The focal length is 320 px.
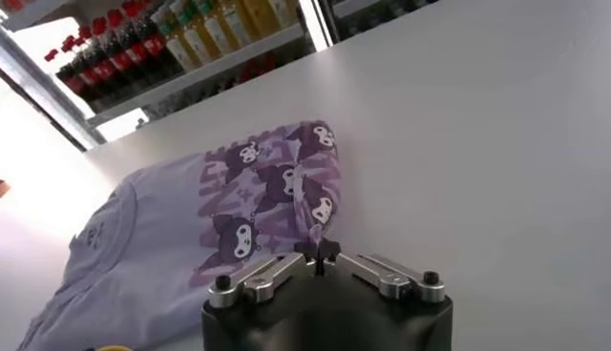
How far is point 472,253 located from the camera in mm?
213

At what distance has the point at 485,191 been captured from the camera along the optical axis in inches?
9.52

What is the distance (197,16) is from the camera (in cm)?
95.2
